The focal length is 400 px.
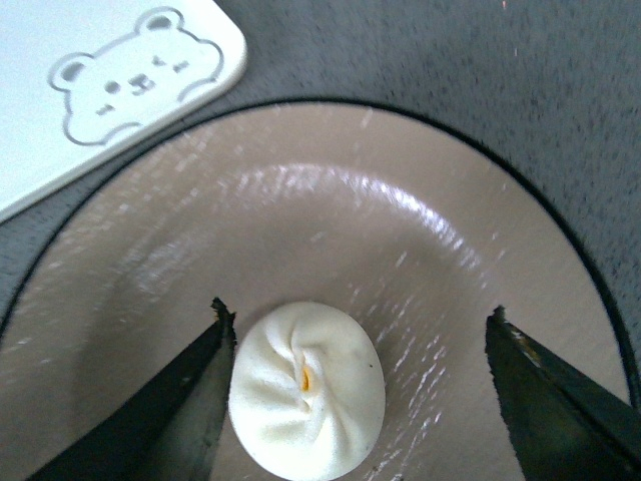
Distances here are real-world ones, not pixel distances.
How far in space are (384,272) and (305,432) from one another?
0.071 m

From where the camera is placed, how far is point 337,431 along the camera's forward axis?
122mm

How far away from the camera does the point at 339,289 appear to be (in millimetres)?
167

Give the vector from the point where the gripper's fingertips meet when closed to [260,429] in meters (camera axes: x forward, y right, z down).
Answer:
(0.024, -0.028, 0.036)

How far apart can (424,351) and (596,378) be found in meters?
0.055

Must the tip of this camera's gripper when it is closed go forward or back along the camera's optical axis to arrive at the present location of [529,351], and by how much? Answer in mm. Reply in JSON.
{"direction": "back", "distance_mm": 20}

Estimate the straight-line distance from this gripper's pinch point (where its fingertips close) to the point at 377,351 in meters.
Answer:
0.058

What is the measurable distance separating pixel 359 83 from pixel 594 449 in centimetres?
21.4

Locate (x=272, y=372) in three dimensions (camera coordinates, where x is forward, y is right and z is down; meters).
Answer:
(0.132, -0.016, 0.041)

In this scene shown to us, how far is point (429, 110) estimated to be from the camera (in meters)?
0.221

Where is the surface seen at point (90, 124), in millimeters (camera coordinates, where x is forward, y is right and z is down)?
(242, -141, -75)

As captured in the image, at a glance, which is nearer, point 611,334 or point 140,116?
point 611,334

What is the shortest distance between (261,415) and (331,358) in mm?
28

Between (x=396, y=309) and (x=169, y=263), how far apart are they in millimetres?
97

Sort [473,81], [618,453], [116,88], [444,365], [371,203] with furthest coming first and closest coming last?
[116,88]
[473,81]
[371,203]
[444,365]
[618,453]

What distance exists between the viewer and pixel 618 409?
6.7cm

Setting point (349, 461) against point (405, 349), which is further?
point (405, 349)

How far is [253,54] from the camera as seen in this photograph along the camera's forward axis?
0.254 metres

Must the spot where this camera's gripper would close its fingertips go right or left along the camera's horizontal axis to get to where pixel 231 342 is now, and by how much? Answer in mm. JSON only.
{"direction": "left", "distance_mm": 31}

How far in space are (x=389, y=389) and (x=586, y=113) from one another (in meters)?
0.180

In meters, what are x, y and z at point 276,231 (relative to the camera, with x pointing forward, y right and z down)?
(0.176, -0.019, -0.007)

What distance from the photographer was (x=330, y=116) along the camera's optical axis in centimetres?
16.9

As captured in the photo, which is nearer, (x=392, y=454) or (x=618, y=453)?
(x=618, y=453)

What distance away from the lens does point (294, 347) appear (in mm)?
133

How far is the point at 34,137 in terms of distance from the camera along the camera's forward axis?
0.801 ft

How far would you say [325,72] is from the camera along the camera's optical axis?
0.241 m

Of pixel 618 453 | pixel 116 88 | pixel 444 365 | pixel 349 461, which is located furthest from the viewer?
pixel 116 88
